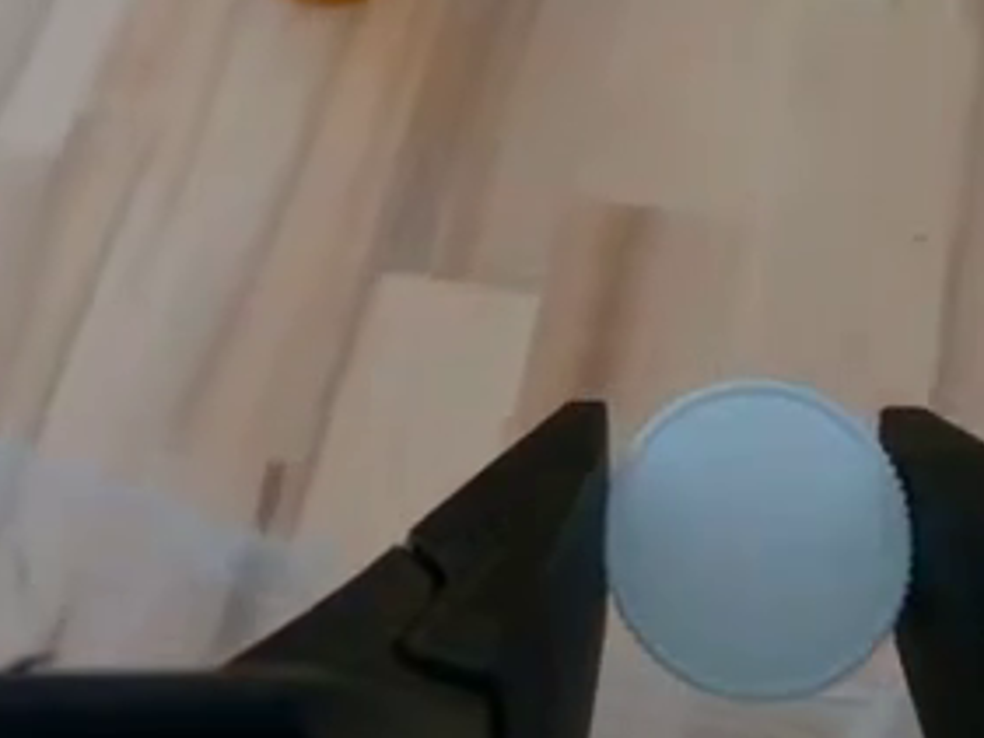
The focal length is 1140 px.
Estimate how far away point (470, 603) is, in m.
0.067
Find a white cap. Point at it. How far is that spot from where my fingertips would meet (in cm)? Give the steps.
Where the fingertips would meet: at (761, 472), depth ≈ 11.0 cm
White cap: at (761, 526), depth ≈ 9.0 cm
Ahead = object depth - fingertip depth = 9.0 - 11.0 = -2.0 cm
Right of the fingertips ≈ -0.2 cm
Down from the fingertips ≈ 0.1 cm
Distance = √(ahead² + right² + down²) = √((-2.0)² + (-0.2)² + 0.1²) = 2.0 cm
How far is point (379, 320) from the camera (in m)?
0.269
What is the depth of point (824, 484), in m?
0.092
